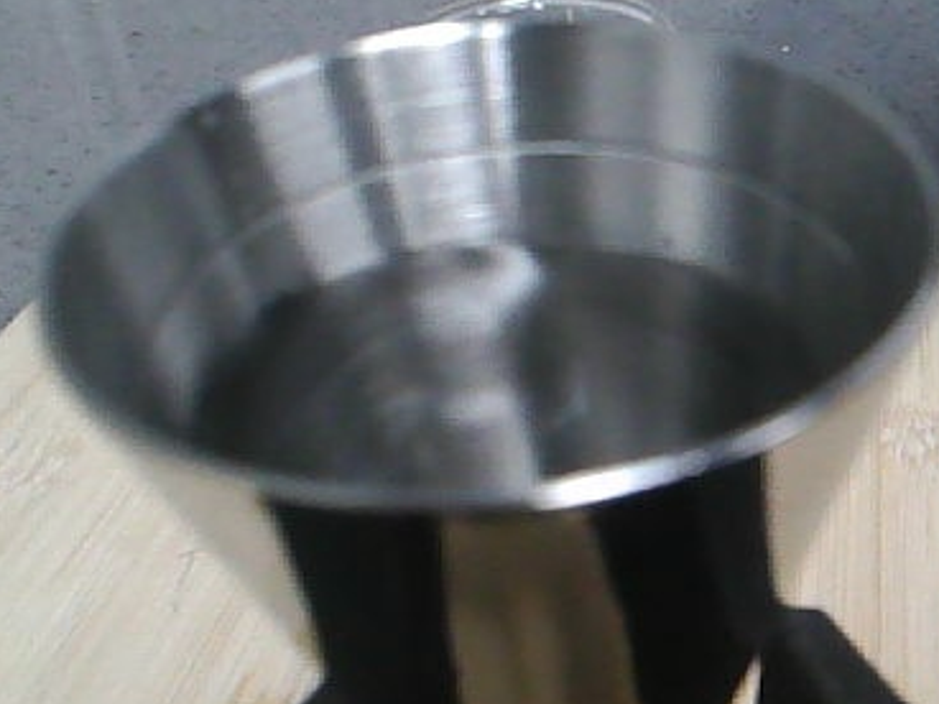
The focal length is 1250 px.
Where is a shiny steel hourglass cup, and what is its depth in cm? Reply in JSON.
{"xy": [463, 312], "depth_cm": 9.1}
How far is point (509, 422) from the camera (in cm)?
9.1
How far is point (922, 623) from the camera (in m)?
0.188
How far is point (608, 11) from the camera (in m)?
0.437
